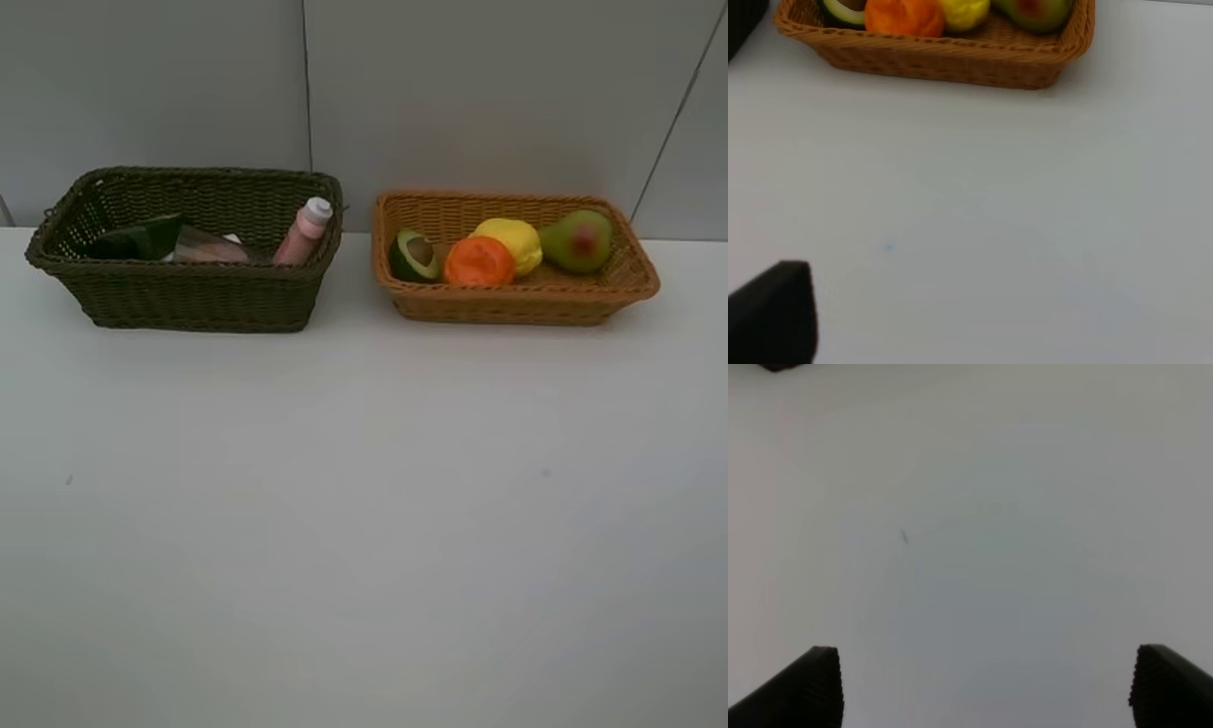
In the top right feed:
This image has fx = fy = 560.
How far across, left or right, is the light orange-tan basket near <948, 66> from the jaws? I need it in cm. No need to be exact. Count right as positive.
-7
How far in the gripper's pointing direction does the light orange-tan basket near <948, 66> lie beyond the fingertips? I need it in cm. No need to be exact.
40
